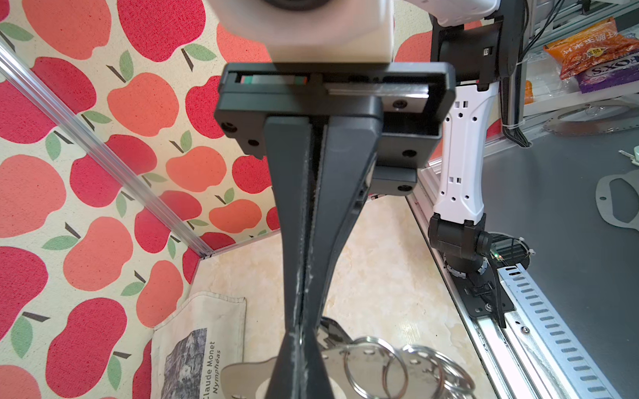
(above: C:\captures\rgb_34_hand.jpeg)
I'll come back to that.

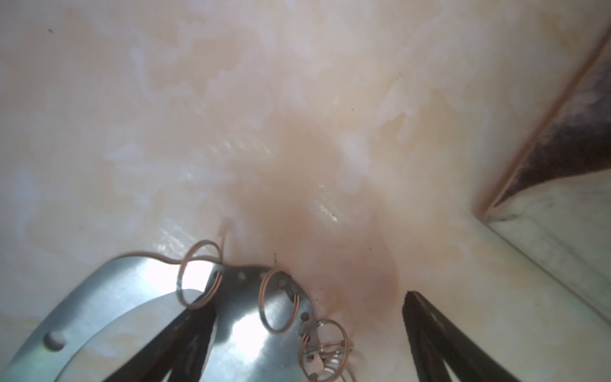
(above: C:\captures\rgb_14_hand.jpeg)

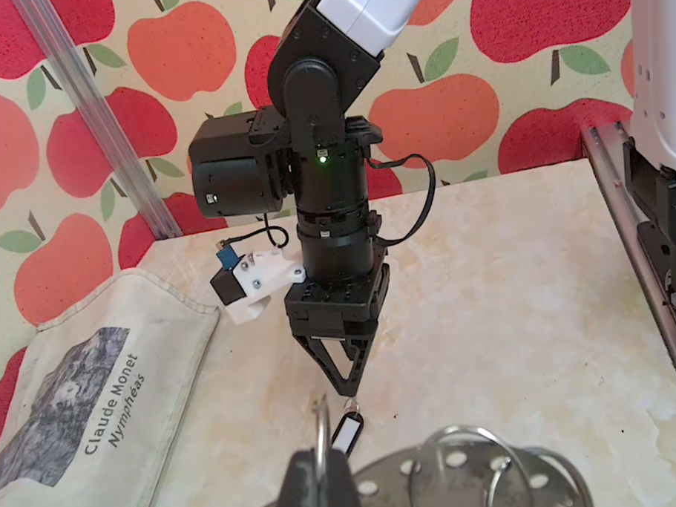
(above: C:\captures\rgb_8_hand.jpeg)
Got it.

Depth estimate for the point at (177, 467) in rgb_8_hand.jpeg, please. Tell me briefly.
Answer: About 0.511 metres from the camera.
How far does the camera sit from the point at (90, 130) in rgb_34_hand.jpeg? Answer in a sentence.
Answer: I'd estimate 0.639 metres.
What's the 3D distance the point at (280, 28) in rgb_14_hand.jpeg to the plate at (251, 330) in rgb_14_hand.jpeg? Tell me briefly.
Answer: approx 0.129 metres
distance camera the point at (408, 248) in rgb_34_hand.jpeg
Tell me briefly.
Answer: Roughly 0.617 metres.
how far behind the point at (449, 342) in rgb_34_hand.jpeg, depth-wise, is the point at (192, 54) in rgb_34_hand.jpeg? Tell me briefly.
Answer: by 0.077 metres
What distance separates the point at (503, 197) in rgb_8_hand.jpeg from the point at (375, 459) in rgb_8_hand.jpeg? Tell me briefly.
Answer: Roughly 0.356 metres in a straight line.
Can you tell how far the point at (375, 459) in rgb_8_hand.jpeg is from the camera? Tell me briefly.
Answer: Close to 0.447 metres.
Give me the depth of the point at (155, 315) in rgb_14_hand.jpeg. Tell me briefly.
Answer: Maybe 0.098 metres.
